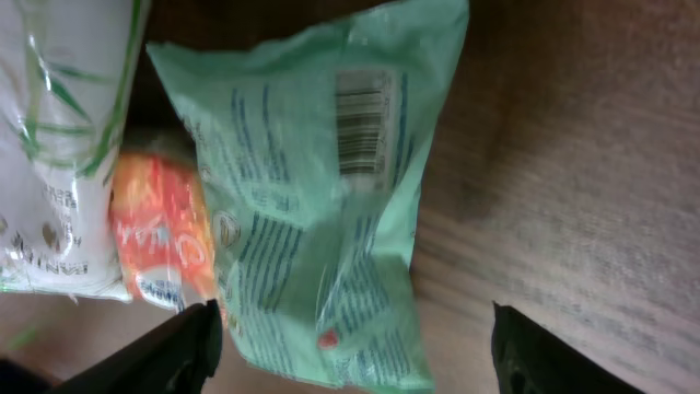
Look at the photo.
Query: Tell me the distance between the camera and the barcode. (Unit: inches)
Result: about 3.0 inches
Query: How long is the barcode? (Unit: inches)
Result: about 0.9 inches
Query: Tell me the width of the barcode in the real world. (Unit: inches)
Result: about 0.4 inches
